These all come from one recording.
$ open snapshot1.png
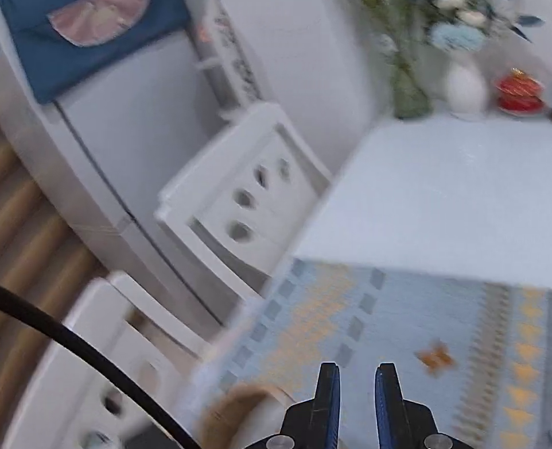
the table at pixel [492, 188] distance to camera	48 cm
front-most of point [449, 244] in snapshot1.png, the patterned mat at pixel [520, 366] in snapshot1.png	the patterned mat at pixel [520, 366] in snapshot1.png
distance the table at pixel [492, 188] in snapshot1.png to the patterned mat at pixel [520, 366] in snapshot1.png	31 cm
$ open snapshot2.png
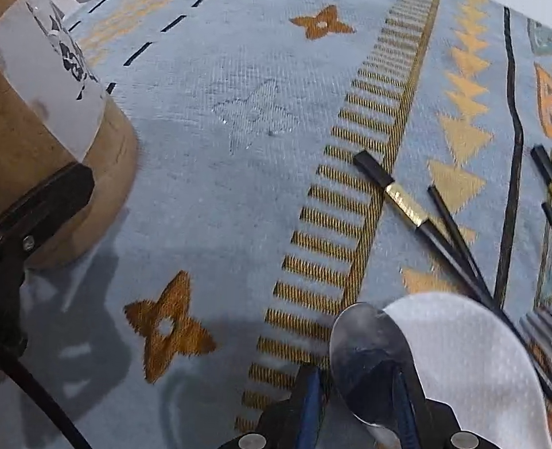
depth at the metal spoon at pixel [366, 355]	11 cm
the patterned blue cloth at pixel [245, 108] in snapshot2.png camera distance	16 cm
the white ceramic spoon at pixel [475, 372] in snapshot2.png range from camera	10 cm
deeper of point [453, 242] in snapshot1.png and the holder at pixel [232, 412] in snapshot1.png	point [453, 242] in snapshot1.png
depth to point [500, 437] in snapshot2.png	9 cm
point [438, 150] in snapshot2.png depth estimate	14 cm
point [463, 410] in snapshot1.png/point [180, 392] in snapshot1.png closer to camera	point [463, 410] in snapshot1.png
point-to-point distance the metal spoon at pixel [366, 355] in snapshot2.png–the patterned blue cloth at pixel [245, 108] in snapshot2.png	12 cm
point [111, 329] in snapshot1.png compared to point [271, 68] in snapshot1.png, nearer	point [111, 329] in snapshot1.png
